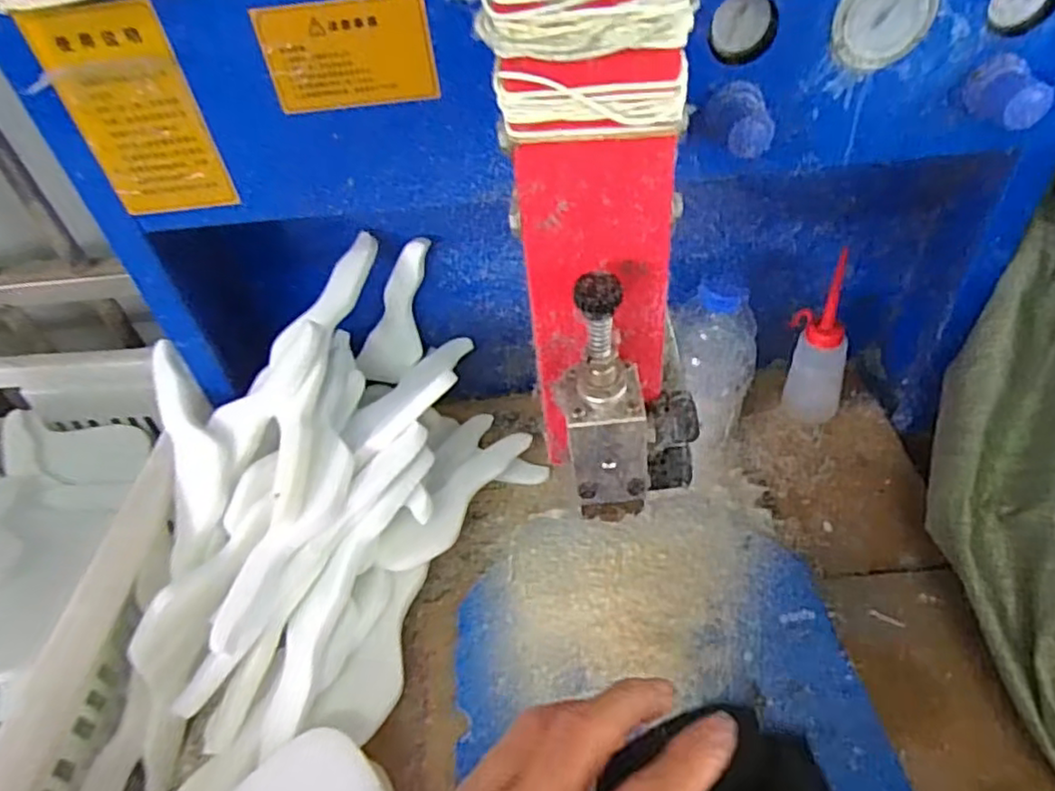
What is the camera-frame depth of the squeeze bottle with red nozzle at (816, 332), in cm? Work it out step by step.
Opposite edges: (844, 247), (821, 423)
True size parallel to the image plane: about 16.7 cm
Apparent size = sqrt((844 - 821)^2 + (423 - 247)^2) = 177 px
Focal length: about 650 px
Depth = focal length * true size / apparent size = 650 * 16.7 / 177 = 61.3 cm
